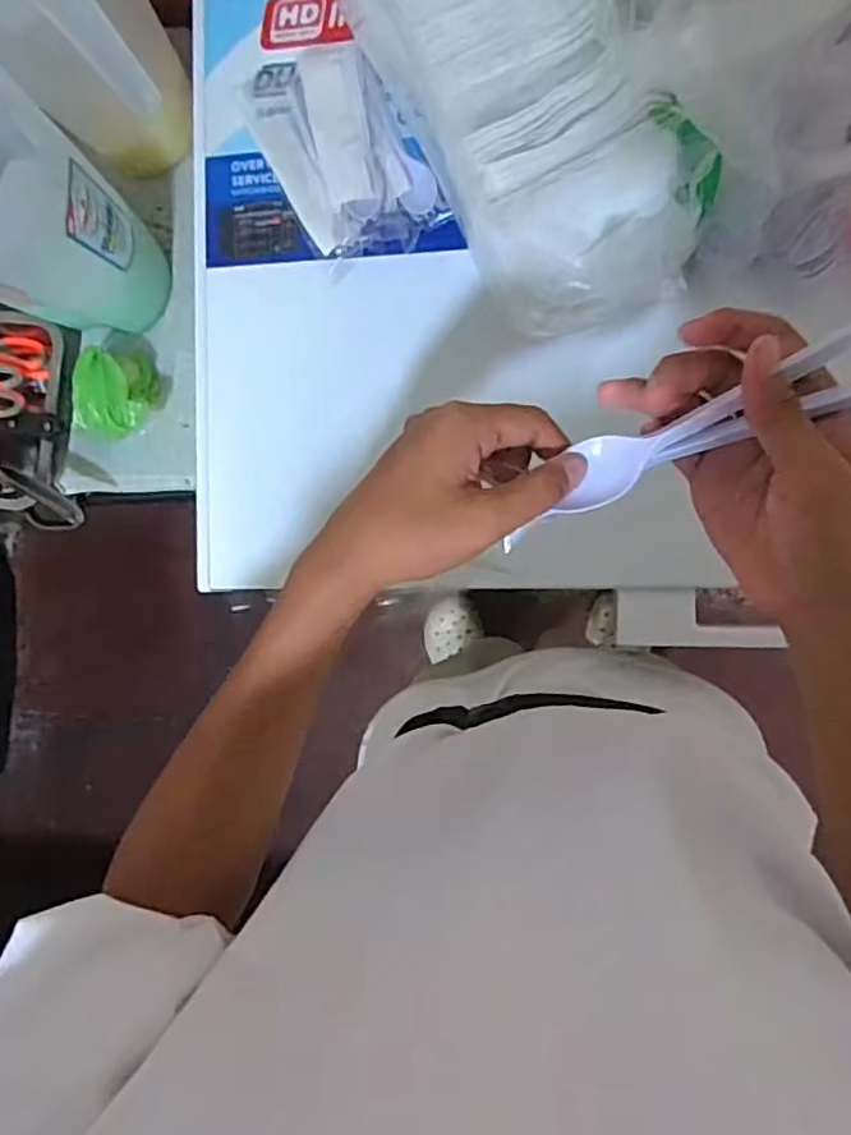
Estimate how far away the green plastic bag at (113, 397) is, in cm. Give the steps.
Opposite edges: (108, 349), (108, 439)
Actual span ~ 9.3 cm
Apparent span = 439 - 349 = 90 px
Focal length ~ 710 px
Distance from the camera = focal length * actual span / apparent span = 710 * 9.3 / 90 = 73.4 cm
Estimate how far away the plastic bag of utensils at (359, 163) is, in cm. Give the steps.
Opposite edges: (299, 52), (414, 250)
Actual span ~ 18.3 cm
Apparent span = sqrt((414 - 299)**2 + (250 - 52)**2) = 229 px
Distance from the camera = focal length * actual span / apparent span = 710 * 18.3 / 229 = 56.7 cm
